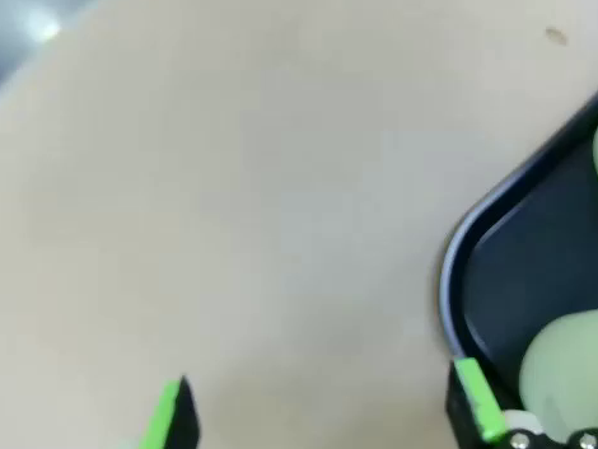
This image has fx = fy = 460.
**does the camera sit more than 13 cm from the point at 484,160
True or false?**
True.

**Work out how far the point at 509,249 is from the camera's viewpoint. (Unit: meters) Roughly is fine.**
Around 0.23 m.

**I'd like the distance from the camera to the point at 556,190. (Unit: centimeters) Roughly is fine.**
Roughly 23 cm.

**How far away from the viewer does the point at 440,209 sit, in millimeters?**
Roughly 236 mm from the viewpoint.

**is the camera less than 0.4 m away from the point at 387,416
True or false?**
True.

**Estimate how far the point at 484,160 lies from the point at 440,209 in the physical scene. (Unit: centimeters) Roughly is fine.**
About 4 cm apart.

